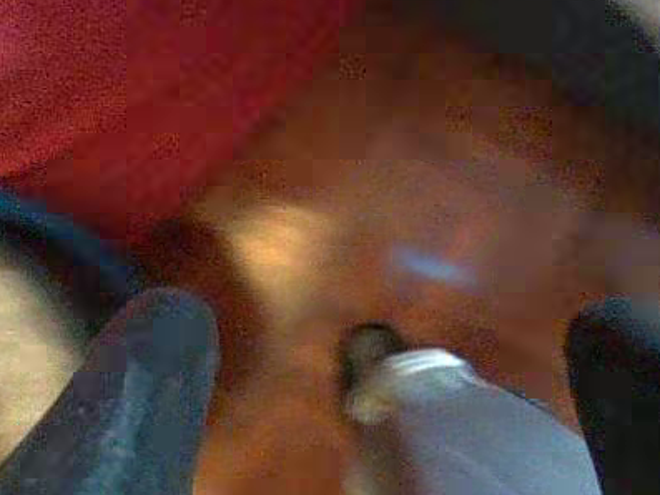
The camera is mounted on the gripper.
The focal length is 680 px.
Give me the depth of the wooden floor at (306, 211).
roughly 622 millimeters

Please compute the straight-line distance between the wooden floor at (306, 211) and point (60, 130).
roughly 291 millimeters

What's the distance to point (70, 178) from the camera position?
roughly 396 millimeters

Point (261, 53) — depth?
roughly 488 millimeters

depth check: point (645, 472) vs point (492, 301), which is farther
point (492, 301)

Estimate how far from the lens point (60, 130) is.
roughly 358 millimeters

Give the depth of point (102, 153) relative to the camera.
roughly 402 millimeters

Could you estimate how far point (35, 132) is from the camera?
roughly 346 millimeters

